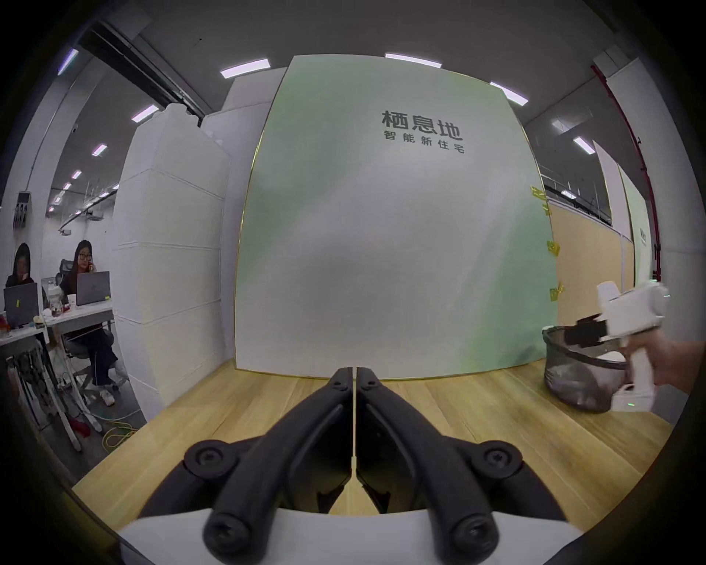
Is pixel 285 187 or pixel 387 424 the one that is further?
pixel 285 187

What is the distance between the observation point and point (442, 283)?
1.710 ft

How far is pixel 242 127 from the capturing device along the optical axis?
1.527 feet

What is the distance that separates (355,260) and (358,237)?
58mm

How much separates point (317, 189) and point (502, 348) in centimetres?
72.4

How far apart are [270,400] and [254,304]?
0.23 m

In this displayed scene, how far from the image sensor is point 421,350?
52.0cm

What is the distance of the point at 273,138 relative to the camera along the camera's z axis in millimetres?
499

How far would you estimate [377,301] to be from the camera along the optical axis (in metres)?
0.51

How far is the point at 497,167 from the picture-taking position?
20.27 inches

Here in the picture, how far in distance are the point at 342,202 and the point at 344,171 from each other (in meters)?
0.09

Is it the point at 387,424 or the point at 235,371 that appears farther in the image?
the point at 235,371

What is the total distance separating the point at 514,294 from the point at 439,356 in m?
0.31

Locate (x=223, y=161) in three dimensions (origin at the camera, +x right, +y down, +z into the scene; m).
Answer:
(-0.364, -0.343, 0.448)

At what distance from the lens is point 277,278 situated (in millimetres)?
503

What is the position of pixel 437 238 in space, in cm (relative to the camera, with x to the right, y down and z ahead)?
(22.4, -11.8, 51.9)

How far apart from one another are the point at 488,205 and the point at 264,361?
0.77 meters

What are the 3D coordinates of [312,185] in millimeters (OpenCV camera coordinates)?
(-107, -257, 504)

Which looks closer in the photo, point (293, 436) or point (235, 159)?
point (293, 436)

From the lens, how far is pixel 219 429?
0.841ft

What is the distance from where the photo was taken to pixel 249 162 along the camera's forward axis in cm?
47.8
